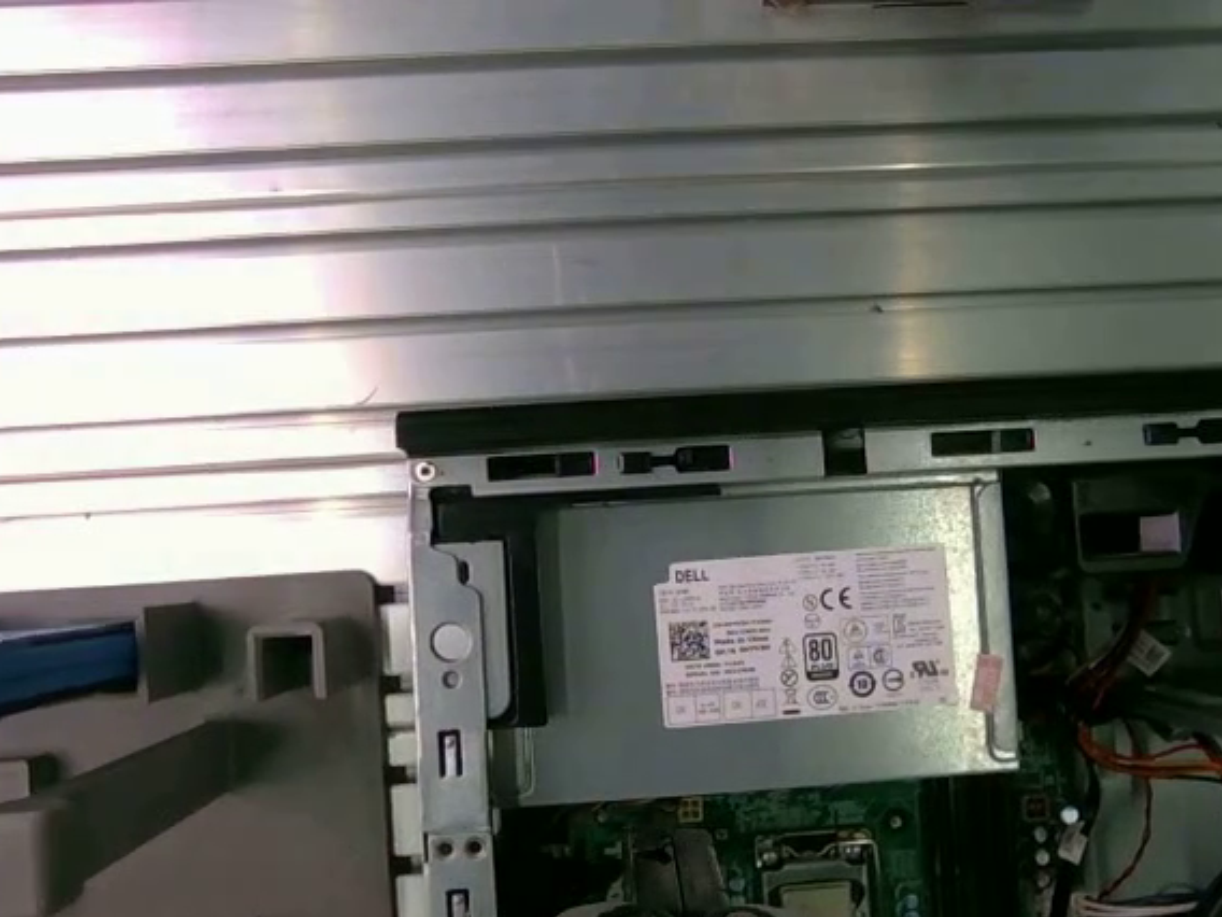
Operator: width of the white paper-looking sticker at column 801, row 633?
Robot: 42mm
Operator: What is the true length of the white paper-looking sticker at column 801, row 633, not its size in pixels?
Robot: 76mm
